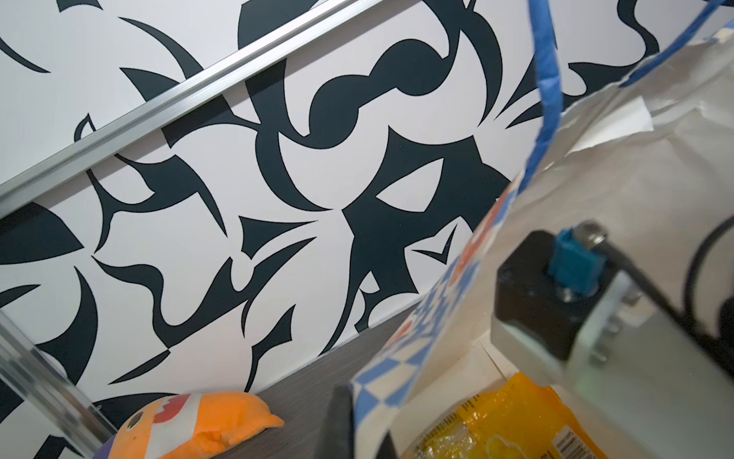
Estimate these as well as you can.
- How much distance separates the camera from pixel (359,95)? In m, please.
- I'd say 0.482 metres.
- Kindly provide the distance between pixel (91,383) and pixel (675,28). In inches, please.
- approx 41.2 inches
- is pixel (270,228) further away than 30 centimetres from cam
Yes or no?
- Yes
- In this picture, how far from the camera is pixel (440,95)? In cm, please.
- Its depth is about 51.0 centimetres.
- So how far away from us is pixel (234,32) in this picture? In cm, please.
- Around 41.7 centimetres.
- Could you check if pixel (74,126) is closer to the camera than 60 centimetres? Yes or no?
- Yes
